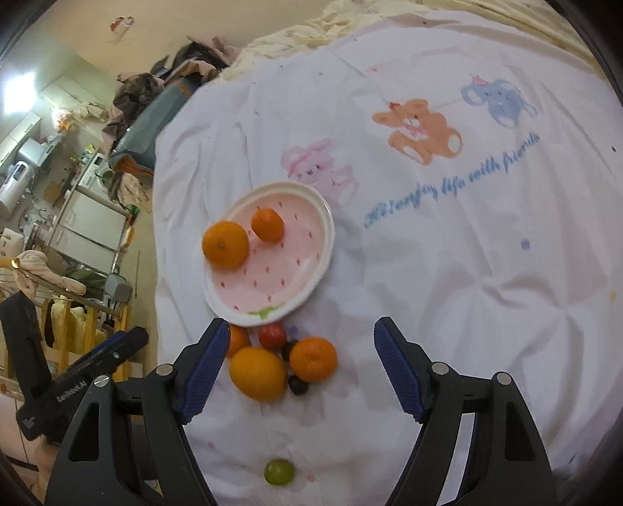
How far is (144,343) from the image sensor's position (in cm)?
16.3

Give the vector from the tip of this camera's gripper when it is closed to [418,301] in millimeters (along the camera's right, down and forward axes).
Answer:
(101, 1, 63)

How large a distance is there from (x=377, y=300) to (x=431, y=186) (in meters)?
0.136

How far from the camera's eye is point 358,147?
295 millimetres

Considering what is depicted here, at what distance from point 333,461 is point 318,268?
0.199 metres

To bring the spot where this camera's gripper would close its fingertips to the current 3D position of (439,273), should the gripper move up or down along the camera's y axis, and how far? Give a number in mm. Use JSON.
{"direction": "up", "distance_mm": 23}

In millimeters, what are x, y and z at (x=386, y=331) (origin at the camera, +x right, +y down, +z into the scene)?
(38, 33, 100)

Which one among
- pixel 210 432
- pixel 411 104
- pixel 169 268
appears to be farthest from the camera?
pixel 169 268

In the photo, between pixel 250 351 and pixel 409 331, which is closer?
pixel 409 331

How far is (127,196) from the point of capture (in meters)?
0.705

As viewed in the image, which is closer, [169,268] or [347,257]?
[347,257]

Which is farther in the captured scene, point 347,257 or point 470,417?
point 347,257

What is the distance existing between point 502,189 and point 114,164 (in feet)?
2.265

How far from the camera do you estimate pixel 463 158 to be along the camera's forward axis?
0.720 ft

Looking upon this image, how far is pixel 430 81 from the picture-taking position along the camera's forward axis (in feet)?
0.894

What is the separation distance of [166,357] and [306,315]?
9.19 inches

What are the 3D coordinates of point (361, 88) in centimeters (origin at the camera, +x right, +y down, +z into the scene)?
(10.4, -30.3, 33.9)

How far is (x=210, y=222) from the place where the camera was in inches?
14.83

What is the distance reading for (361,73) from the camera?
353 millimetres

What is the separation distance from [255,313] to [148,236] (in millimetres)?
1911

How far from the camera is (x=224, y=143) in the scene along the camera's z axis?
1.540 feet

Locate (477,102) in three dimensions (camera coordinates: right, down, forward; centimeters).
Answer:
(25.2, -22.6, 21.9)

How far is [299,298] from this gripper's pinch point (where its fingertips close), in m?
0.115

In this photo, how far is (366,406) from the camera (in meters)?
0.180

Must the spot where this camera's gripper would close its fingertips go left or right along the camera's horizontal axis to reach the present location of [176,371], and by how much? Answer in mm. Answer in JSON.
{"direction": "left", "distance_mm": 48}

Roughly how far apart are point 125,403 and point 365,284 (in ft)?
0.713

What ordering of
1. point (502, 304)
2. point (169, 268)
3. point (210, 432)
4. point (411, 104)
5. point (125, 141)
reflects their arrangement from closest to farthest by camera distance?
1. point (502, 304)
2. point (210, 432)
3. point (411, 104)
4. point (169, 268)
5. point (125, 141)
